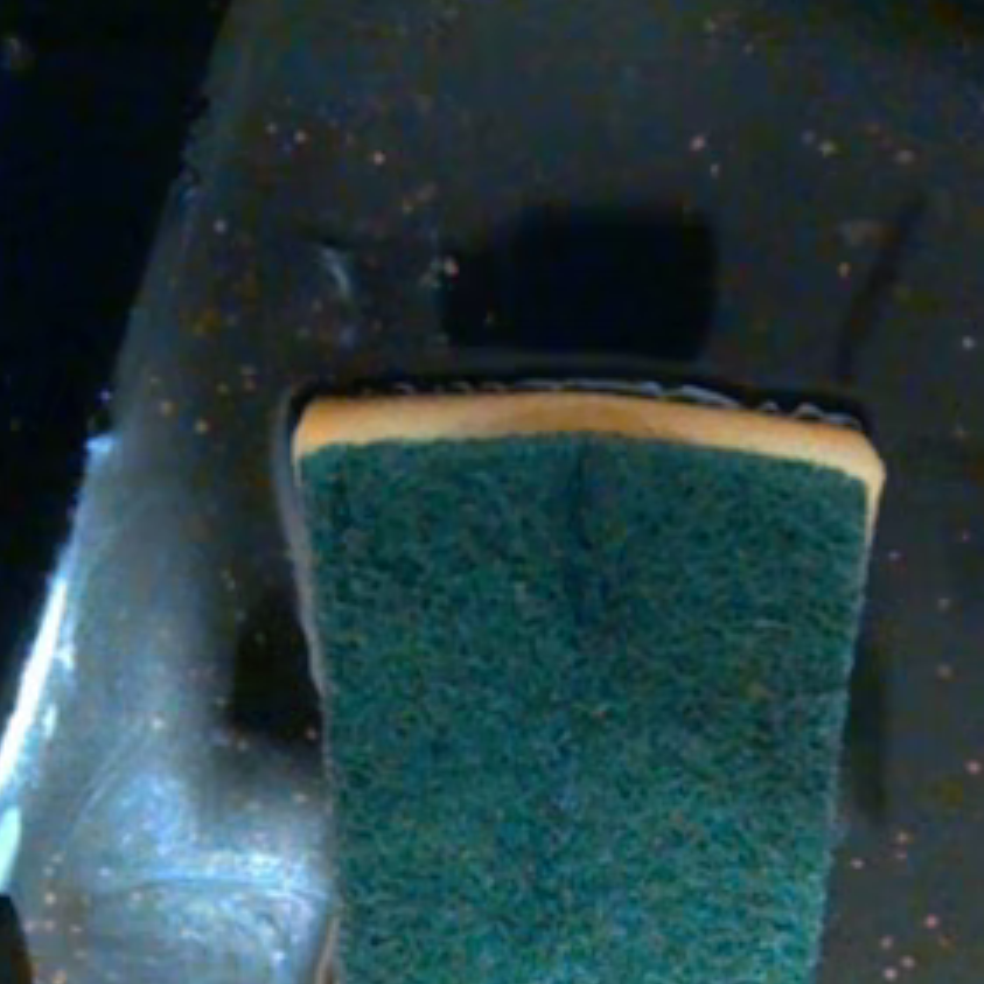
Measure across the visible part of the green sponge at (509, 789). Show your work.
True size ≈ 4.6 cm
Edges: (334, 789), (831, 789)
Apparent size = 831 − 334 = 497 px
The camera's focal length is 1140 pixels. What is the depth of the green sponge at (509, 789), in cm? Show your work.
Depth = focal length × true size / apparent size = 1140 × 4.6 / 497 = 10.6 cm
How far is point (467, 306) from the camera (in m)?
0.121
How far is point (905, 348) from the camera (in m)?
0.121
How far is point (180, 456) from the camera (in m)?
0.125
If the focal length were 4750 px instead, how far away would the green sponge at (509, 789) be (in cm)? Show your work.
Depth = focal length × true size / apparent size = 4750 × 4.6 / 497 = 44.0 cm
